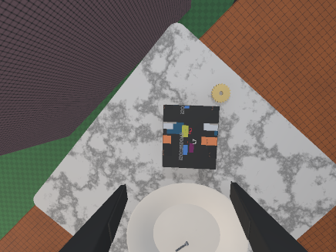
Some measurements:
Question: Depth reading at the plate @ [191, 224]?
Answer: 14.4 inches

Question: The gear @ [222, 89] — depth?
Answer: 12.9 inches

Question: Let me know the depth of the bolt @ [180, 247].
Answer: 14.5 inches

